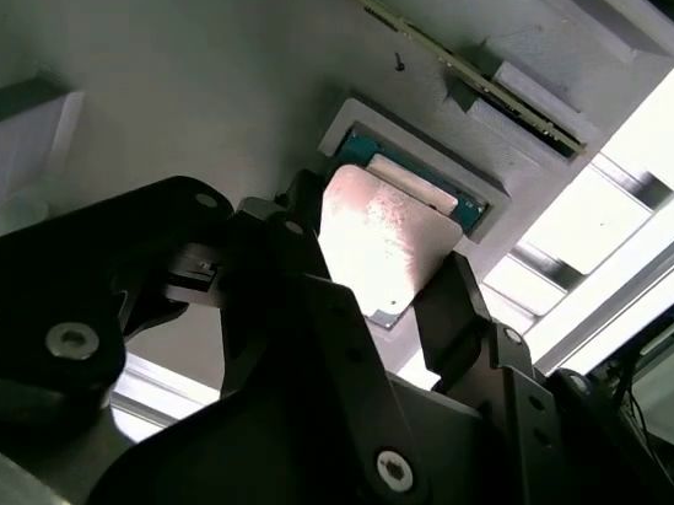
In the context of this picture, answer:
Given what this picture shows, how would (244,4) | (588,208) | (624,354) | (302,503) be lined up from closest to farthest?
(302,503), (244,4), (588,208), (624,354)

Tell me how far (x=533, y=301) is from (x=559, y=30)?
97 mm

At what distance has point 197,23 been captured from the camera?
0.14m

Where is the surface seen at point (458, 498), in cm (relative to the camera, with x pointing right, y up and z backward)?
(1.8, -3.7, -7.2)

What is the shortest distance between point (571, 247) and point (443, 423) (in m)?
0.11

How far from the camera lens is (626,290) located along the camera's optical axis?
0.590ft

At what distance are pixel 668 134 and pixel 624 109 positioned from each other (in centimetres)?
2.2

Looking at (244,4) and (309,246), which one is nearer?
(309,246)

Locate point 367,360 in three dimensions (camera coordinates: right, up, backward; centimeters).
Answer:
(0.5, -1.8, -8.3)

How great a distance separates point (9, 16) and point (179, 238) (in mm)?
94

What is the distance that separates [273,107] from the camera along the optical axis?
0.15 meters

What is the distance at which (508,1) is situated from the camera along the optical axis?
0.422 ft

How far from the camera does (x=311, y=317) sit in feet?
0.28

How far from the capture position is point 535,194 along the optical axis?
155 mm

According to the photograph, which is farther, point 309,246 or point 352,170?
point 352,170

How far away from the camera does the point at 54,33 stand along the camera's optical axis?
13.8 centimetres

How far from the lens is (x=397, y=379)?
0.09 meters

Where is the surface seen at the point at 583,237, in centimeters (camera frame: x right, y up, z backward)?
(8.7, 0.5, -17.0)

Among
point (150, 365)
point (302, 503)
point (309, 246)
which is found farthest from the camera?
point (150, 365)

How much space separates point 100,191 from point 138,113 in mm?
31

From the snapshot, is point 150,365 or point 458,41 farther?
point 150,365

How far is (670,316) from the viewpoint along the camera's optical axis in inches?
36.61
